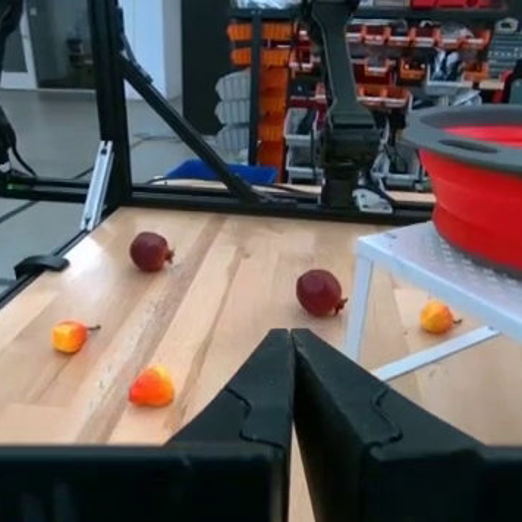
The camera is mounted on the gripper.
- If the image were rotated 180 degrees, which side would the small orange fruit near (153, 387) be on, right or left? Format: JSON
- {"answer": "right"}
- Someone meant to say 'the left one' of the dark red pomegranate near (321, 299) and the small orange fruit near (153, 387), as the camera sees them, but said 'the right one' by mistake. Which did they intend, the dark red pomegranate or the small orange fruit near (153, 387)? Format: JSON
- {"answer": "the small orange fruit"}
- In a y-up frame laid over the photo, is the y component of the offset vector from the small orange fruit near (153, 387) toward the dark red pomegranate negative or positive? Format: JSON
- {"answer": "positive"}
